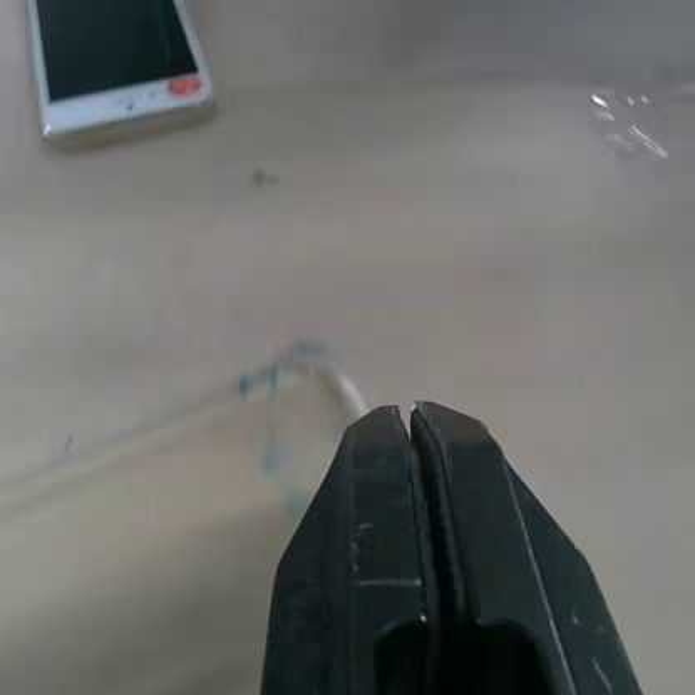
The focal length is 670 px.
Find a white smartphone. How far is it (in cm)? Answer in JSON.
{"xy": [121, 71], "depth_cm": 21.2}
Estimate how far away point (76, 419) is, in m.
0.145
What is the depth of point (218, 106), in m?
0.207
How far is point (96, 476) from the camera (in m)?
0.137
